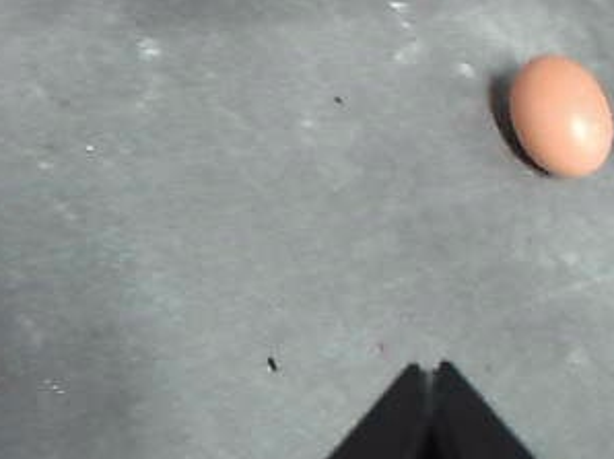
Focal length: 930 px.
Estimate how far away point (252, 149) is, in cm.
37.3
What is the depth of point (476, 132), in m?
0.43
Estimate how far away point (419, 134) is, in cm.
41.3
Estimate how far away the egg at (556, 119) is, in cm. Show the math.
Real size ≈ 5.9 cm
Endpoints: (524, 62), (587, 173)
Size in the image = √((587 - 524)² + (173 - 62)²) = 128 px
Distance from the camera = focal length × real size / size in the image = 930 × 5.9 / 128 = 42.9 cm
